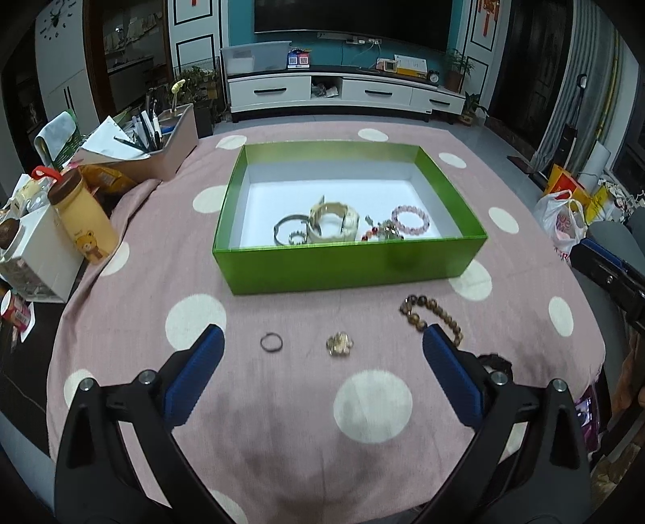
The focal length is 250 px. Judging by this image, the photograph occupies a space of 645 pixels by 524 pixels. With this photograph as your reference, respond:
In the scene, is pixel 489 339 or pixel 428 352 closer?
pixel 428 352

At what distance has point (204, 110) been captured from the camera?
1.337m

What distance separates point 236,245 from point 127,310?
0.164 m

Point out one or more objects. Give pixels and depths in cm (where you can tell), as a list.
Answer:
- open green cardboard box [347,258]: 21.9 cm
- brown beaded bracelet [430,317]
- cream bangle [333,221]
- little gold flower-shaped brooch [340,344]: 21.1 cm
- small dark metal ring [271,343]
- pink polka-dot tabletop [282,423]: 17.3 cm

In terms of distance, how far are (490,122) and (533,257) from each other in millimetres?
2855

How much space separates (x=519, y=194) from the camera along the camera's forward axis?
4.203ft

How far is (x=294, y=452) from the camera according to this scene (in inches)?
6.17

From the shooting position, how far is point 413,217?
1.115 ft

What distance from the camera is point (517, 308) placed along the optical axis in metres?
0.248

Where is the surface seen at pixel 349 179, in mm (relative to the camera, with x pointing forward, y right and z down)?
(388, 44, -123)

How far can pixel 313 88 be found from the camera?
156.6 cm

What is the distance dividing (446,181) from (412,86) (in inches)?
74.64

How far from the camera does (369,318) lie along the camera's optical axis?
24.2cm

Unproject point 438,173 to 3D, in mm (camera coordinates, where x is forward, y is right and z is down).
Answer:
(306, 162, -114)

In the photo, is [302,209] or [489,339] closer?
[489,339]

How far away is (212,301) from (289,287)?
0.282ft

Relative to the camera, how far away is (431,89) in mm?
1603

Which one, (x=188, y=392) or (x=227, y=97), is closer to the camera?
(x=188, y=392)
